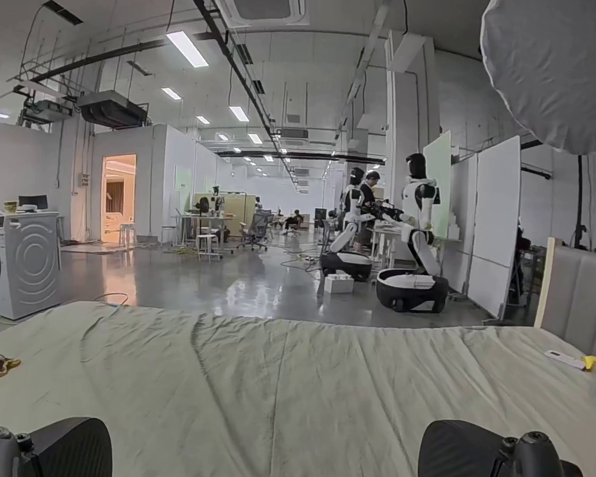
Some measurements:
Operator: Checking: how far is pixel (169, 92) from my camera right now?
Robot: 681.5 cm
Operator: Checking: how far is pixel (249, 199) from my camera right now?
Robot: 692.6 cm
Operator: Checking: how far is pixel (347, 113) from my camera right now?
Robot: 740.3 cm
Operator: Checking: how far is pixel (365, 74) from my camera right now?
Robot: 653.2 cm
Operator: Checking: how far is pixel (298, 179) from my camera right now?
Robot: 727.6 cm
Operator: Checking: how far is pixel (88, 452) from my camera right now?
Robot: 6.1 cm
